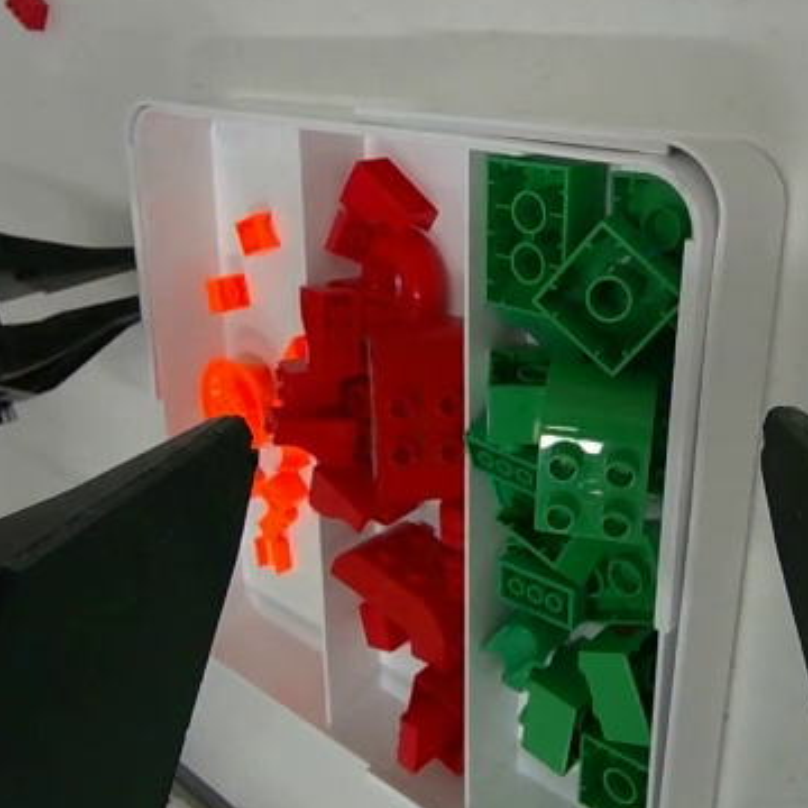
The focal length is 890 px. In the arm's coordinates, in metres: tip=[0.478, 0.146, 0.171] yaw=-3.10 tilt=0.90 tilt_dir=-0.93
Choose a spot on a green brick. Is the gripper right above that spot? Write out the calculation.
Green brick: at (544, 203)
Where the gripper would land: (799, 311)
Offset right in the image ~ -0.068 m
Offset up in the image ~ 0.033 m
Image right, in the arm's axes = (cos(yaw), sin(yaw)) = (cos(-3.10), sin(-3.10)) = (-0.999, -0.042)
Image up, in the arm's axes = (-sin(yaw), cos(yaw)) = (0.042, -0.999)
Move = offset right * image right + offset up * image up = -0.068 * (-0.999, -0.042) + 0.033 * (0.042, -0.999) = (0.069, -0.030) m
Target = tip + move = (0.478, 0.146) + (0.069, -0.030) = (0.547, 0.116) m
Distance to move = sqrt(0.069**2 + (-0.030)**2) = 0.075 m
Lined up (within 0.02 m)? 0.075 >= 0.02, so no
